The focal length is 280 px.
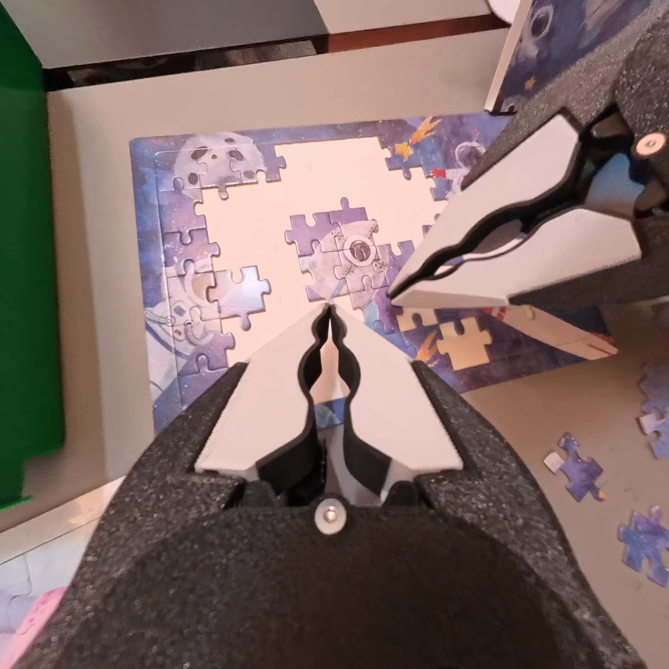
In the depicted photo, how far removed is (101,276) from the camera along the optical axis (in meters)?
0.169

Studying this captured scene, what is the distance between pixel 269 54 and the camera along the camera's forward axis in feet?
0.754

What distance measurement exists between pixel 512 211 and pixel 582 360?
13.6 centimetres

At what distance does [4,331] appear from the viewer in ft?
0.403

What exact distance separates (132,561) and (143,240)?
183mm

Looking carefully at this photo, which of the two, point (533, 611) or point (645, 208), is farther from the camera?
point (645, 208)

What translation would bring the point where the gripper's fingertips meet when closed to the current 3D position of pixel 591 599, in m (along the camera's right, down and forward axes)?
(0.041, 0.057, -0.107)

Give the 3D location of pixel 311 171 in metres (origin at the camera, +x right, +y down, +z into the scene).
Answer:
(-0.017, -0.118, 0.204)

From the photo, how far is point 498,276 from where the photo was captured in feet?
0.401

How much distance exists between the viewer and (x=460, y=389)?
177 millimetres

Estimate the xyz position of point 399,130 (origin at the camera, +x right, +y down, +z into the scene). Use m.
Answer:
(0.052, -0.161, 0.222)

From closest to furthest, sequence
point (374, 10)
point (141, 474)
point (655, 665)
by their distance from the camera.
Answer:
point (141, 474), point (655, 665), point (374, 10)

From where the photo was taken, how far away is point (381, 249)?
0.195 m

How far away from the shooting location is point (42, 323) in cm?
14.7

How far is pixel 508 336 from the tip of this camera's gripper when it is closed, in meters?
0.124

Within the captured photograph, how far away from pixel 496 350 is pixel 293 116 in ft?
0.740

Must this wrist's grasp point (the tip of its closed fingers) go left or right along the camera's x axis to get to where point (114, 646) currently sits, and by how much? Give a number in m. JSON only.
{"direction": "left", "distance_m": 0.030}

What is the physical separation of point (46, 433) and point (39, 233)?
111mm

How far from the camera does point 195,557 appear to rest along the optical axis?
0.046 metres

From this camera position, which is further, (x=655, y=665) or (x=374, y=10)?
(x=374, y=10)

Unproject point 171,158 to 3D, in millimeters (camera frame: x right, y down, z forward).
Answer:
(-112, -121, 193)

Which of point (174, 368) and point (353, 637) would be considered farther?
point (174, 368)

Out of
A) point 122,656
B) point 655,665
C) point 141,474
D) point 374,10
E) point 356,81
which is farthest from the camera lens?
point 374,10

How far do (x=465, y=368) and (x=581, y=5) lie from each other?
259 mm

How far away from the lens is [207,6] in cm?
23.0

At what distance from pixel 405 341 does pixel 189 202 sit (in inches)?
6.70

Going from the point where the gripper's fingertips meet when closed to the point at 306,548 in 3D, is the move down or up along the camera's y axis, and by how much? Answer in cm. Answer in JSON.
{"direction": "down", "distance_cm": 5.1}
